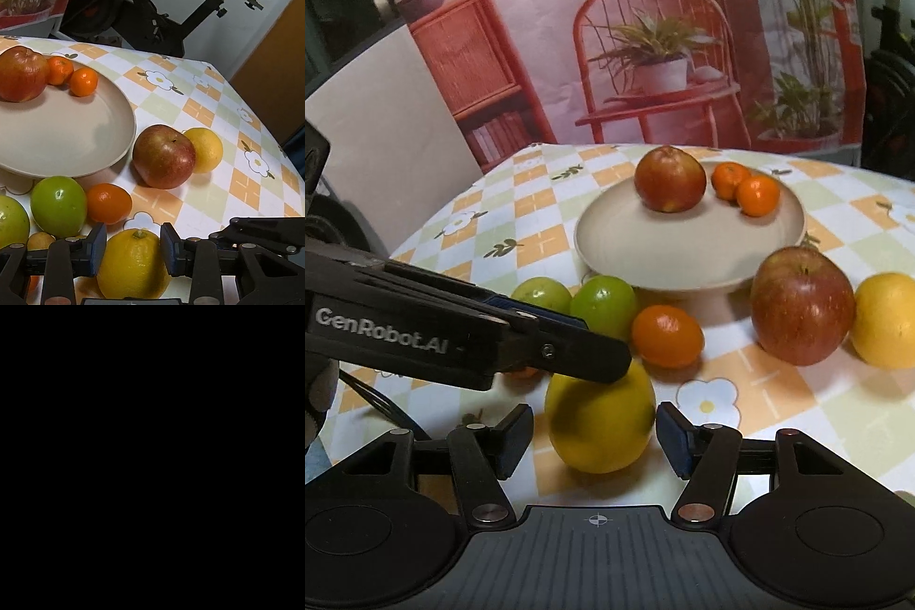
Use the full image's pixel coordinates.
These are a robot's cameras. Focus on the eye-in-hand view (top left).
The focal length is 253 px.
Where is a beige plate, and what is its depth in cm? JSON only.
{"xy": [42, 144], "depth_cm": 24.8}
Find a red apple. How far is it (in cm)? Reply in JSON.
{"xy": [17, 73], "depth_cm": 23.1}
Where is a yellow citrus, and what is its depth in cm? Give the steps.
Pixel: (206, 150)
Edges: (200, 127), (211, 171)
Size in the image = sqrt((211 - 200)^2 + (171 - 127)^2) = 45 px
Actual size ≈ 5.4 cm
Distance = focal length * actual size / size in the image = 253 * 5.4 / 45 = 30.4 cm
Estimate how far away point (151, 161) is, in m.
0.245
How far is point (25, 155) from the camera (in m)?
0.232
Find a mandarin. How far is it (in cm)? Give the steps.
Pixel: (108, 202)
Edges: (108, 183), (111, 224)
Size in the image = sqrt((111 - 108)^2 + (224 - 183)^2) = 41 px
Actual size ≈ 3.6 cm
Distance = focal length * actual size / size in the image = 253 * 3.6 / 41 = 22.2 cm
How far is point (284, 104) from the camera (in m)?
0.778
